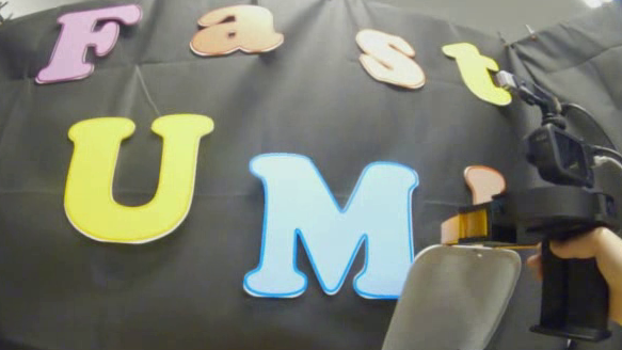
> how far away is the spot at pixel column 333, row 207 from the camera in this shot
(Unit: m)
Around 0.731 m.
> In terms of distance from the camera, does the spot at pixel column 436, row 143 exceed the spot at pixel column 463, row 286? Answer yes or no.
Yes.
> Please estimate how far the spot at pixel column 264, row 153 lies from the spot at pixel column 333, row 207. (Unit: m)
Around 0.204 m.
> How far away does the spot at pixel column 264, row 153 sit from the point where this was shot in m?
Around 0.764 m.
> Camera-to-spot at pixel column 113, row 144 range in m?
Around 0.692 m.
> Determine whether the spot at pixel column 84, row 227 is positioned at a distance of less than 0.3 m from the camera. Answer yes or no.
No.
